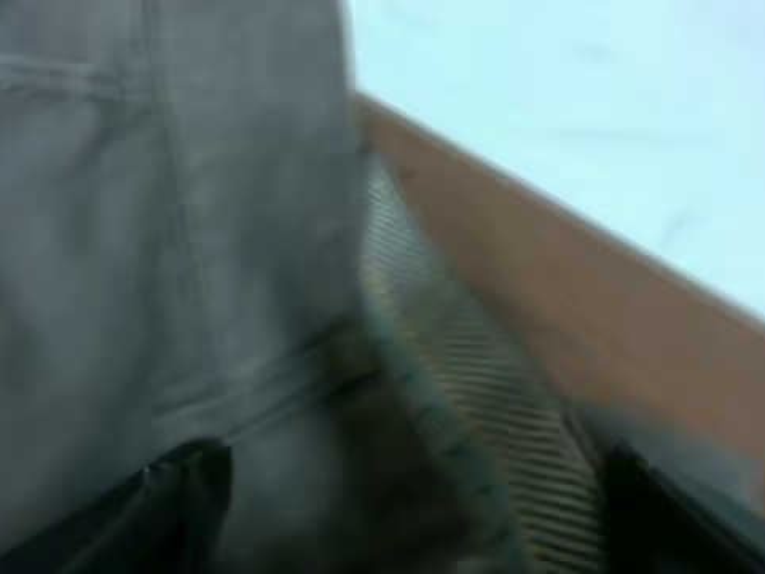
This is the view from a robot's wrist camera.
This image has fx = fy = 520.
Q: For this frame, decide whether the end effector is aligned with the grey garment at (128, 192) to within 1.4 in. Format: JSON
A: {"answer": false}
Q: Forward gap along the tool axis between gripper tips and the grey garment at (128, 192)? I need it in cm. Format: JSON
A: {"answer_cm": 2.2}
